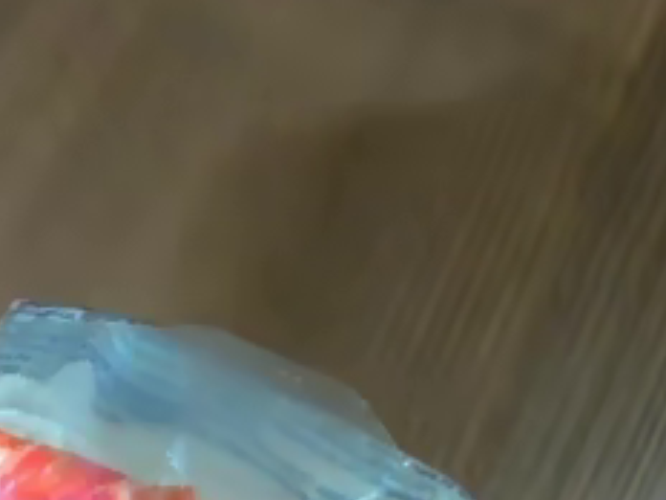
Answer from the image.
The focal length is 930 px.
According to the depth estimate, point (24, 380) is 10.3 cm from the camera.
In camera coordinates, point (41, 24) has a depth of 20.6 cm.
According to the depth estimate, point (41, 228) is 19.0 cm from the camera.
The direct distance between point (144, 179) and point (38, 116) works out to 2.6 cm.
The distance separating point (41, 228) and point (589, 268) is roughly 11.2 cm.
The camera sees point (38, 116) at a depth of 19.8 cm.
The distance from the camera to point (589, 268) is 19.2 cm.
